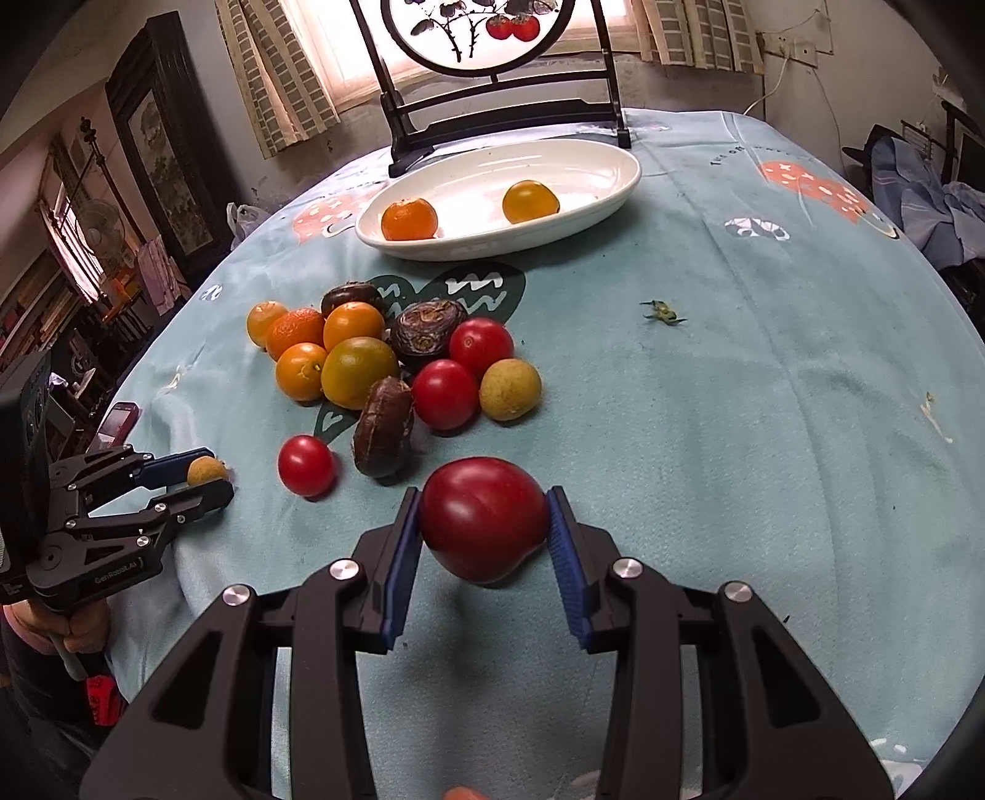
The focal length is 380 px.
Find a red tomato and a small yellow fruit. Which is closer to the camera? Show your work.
Red tomato: at (484, 517), depth: about 10.0 cm
Small yellow fruit: at (511, 387), depth: about 15.5 cm
Compare the depths: 10.0 < 15.5
Closer to the camera: red tomato
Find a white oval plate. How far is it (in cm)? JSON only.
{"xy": [593, 176], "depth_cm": 30.5}
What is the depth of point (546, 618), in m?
0.108
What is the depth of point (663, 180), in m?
0.286
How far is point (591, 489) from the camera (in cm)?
13.4
